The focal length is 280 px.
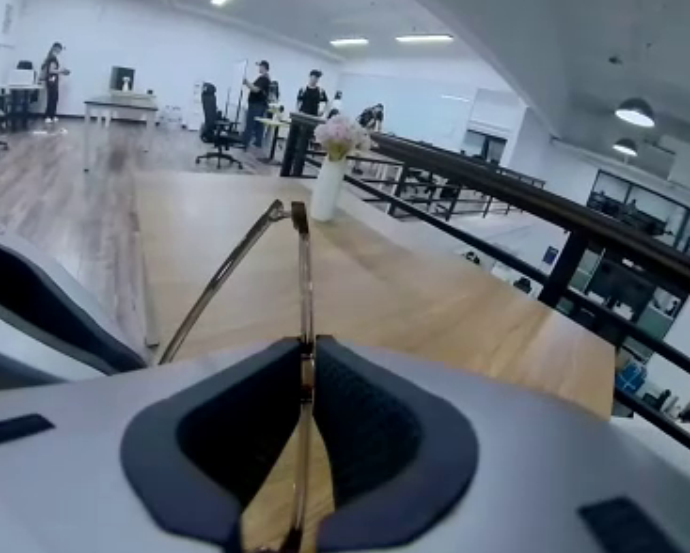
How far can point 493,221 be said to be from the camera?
4.21 metres

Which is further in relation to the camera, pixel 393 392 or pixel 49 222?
pixel 49 222

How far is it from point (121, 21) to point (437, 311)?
248.73 inches

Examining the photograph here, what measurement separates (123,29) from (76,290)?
6.23 m

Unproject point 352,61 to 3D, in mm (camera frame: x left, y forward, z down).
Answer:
(-243, 4323, -3982)

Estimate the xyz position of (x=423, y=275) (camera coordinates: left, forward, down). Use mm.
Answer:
(-182, 664, 1)

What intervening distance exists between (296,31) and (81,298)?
625.9 centimetres

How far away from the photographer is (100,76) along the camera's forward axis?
307.1 centimetres

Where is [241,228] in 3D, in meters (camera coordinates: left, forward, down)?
(0.233, 0.608, -0.102)

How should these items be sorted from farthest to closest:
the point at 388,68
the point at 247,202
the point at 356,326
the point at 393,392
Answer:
the point at 388,68 > the point at 247,202 > the point at 356,326 > the point at 393,392

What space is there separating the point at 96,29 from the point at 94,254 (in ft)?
16.55

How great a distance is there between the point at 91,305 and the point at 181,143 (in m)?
4.98

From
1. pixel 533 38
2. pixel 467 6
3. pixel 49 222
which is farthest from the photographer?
pixel 533 38

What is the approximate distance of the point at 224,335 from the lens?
0.36 meters

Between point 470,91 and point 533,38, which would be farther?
point 470,91

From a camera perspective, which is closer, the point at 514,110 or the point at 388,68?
the point at 514,110

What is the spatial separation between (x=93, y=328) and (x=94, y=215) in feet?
7.65

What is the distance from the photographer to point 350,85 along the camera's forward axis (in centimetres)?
446.0

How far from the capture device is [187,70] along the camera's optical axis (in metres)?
3.85

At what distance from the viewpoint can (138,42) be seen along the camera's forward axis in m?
3.08

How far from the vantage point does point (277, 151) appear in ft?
14.20

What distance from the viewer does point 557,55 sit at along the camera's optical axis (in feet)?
8.54

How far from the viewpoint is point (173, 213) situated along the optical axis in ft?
1.85
